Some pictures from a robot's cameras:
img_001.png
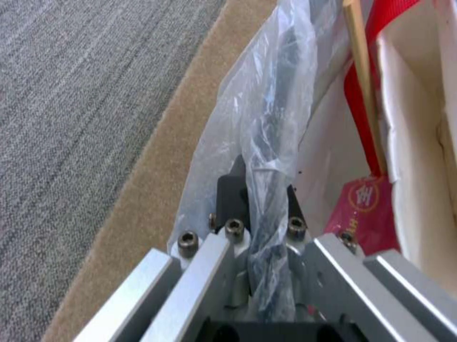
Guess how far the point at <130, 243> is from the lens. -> 36.4 centimetres or so.
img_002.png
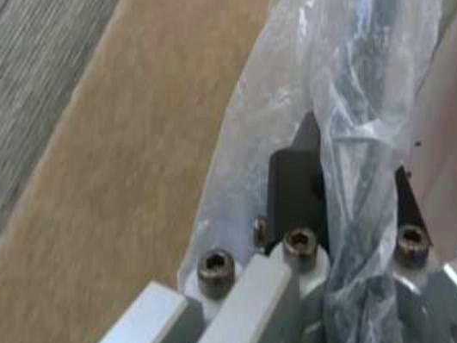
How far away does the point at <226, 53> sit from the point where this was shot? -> About 48.3 centimetres from the camera.
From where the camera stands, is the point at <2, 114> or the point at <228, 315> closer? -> I'd say the point at <228, 315>.
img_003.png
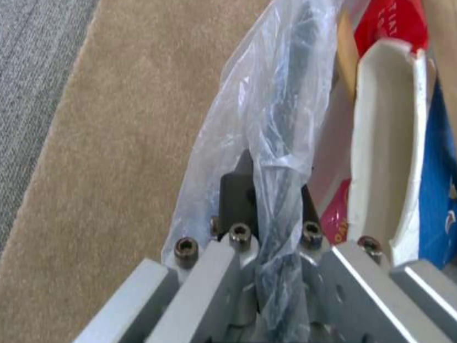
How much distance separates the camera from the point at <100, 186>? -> The depth is 42.3 centimetres.
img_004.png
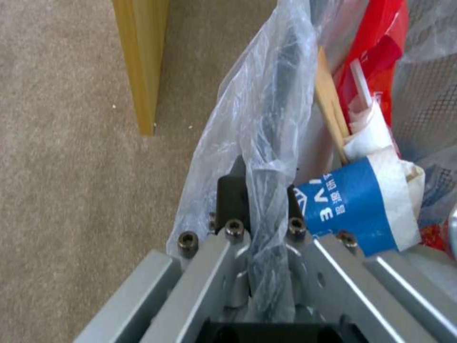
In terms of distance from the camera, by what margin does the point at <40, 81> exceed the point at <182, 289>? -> 39.5 centimetres.
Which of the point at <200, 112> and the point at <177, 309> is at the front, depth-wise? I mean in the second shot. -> The nearer one is the point at <177, 309>.
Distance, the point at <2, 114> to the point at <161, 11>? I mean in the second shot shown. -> Estimated: 18.0 centimetres.
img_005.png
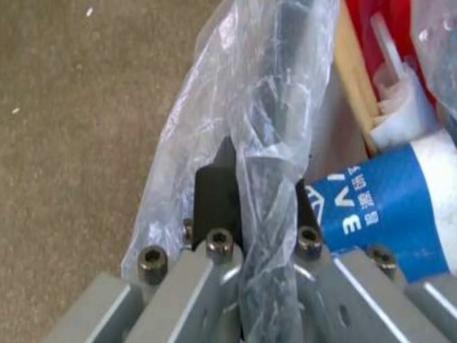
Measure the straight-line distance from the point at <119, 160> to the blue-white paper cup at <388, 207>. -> Estimated: 35.7 centimetres.
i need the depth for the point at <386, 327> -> About 7.3 centimetres from the camera.
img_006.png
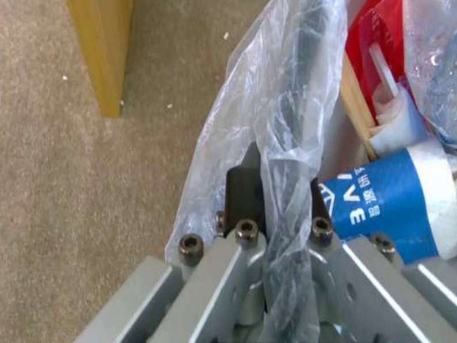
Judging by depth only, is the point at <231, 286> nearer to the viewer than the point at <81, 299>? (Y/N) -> Y
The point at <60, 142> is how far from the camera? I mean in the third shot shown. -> I'd say 43.5 centimetres.
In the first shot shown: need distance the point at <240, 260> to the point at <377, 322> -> roughly 4.8 centimetres
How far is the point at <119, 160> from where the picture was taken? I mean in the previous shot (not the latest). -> 43.4 centimetres from the camera.
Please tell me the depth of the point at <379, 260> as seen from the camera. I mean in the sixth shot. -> 8.1 centimetres from the camera.
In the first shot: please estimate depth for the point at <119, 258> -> Around 35.4 centimetres.
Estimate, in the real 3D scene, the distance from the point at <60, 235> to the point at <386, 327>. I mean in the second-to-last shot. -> That's roughly 39.0 centimetres.
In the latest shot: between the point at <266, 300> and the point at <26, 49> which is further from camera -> The point at <26, 49> is deeper.
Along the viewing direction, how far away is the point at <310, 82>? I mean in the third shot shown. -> Approximately 9.7 centimetres.
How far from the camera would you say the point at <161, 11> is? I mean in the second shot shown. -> Depth: 49.4 centimetres.
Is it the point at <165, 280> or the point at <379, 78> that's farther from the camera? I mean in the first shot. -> The farther one is the point at <379, 78>.
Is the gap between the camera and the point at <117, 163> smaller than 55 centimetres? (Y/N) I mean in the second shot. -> Y
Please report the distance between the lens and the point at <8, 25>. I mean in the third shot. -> Its depth is about 50.3 centimetres.
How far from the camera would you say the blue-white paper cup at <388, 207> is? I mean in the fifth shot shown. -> The depth is 14.9 centimetres.
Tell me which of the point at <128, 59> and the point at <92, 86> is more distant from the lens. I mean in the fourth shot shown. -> The point at <92, 86>, I'd say.
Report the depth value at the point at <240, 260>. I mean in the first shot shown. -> Close to 9.4 centimetres.
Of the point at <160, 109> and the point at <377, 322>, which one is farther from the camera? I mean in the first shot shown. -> That would be the point at <160, 109>.
